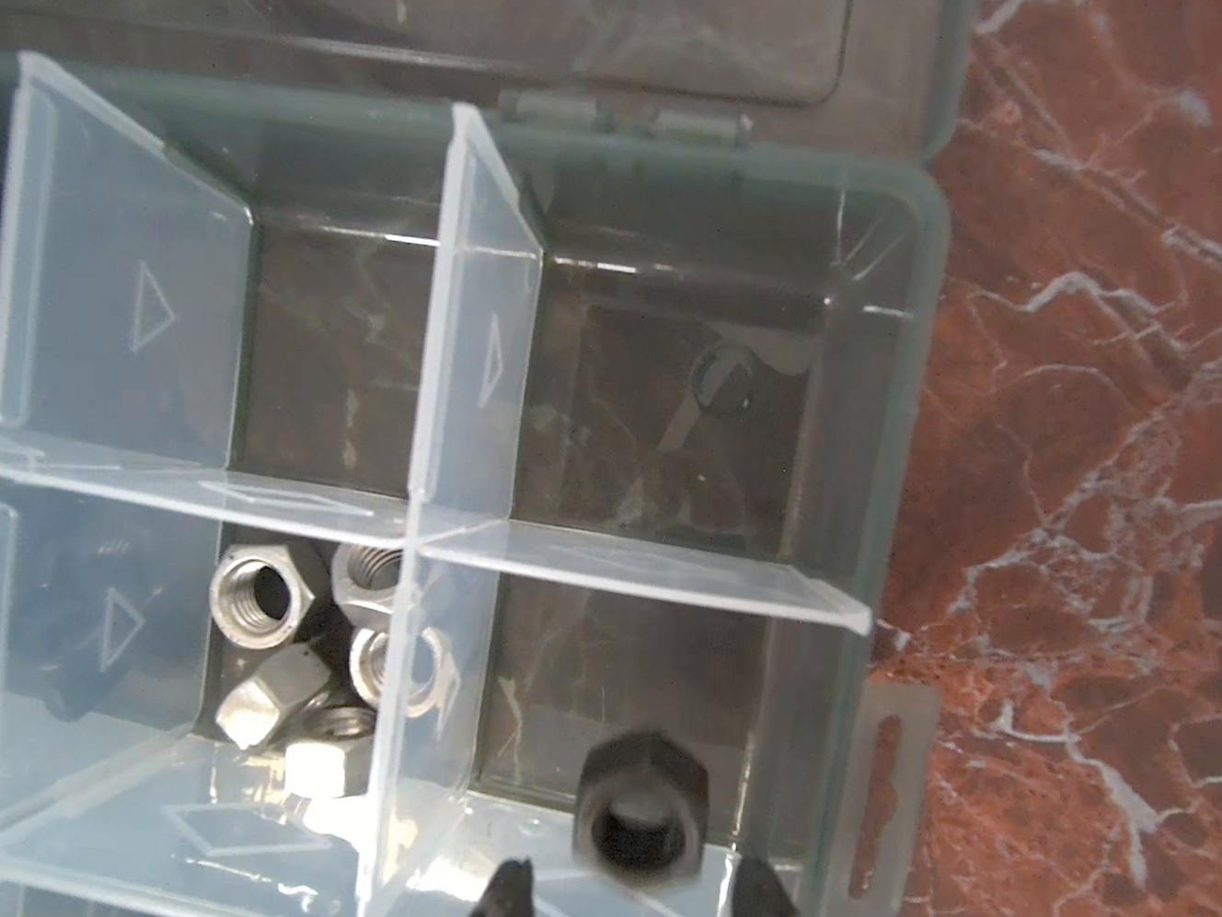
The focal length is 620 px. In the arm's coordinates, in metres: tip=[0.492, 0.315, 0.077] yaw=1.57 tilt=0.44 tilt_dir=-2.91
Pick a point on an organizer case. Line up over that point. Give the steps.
Organizer case: at (903, 379)
Spot straight below the gripper: (643, 742)
Offset right in the image ≈ 0.045 m
Offset up in the image ≈ 0.074 m
Image right, in the arm's axes = (cos(yaw), sin(yaw)) = (cos(1.57), sin(1.57)) = (0.001, 1.000)
Image up, in the arm's axes = (-sin(yaw), cos(yaw)) = (-1.000, 0.001)
Move = offset right · image right + offset up · image up = 0.045 · (0.001, 1.000) + 0.074 · (-1.000, 0.001) = (-0.074, 0.045) m
New position = tip + move = (0.492, 0.315) + (-0.074, 0.045) = (0.418, 0.360) m
Distance to move = √((-0.074)² + 0.045²) = 0.087 m
Lined up already (within 0.02 m)? 0.087 ≥ 0.02, so no
